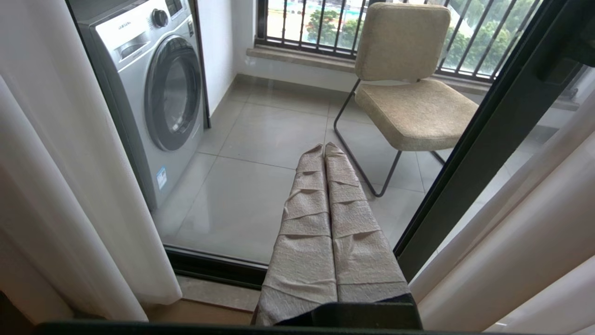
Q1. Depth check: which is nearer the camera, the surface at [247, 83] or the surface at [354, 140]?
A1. The surface at [354, 140]

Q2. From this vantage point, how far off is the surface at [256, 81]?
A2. 1.39 metres

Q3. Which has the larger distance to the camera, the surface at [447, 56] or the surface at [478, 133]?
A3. The surface at [447, 56]

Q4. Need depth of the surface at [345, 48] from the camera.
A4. 1.28 metres

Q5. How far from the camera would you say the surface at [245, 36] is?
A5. 1.29 metres

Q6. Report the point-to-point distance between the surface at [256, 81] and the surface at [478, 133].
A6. 1.15 metres

